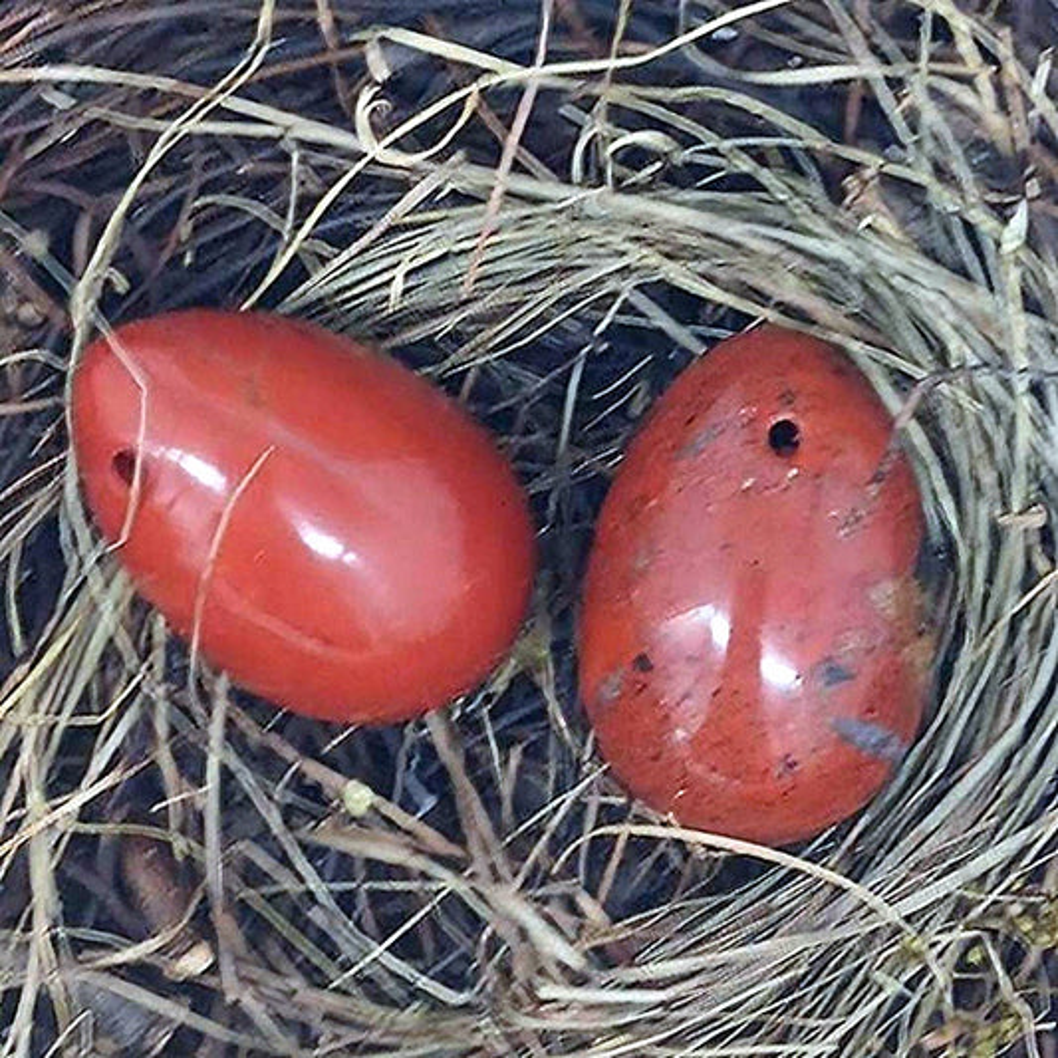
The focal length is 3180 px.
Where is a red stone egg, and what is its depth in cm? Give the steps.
Location: (759, 598)
Edges: (743, 836), (775, 328)
Span in pixels = sqrt((775 - 743)**2 + (836 - 328)**2) = 509 px
True span ~ 4.2 cm
Depth = focal length * true span / span in pixels = 3180 * 4.2 / 509 = 26.2 cm
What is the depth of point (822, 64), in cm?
27.6
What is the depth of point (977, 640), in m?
0.276
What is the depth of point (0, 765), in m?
0.282
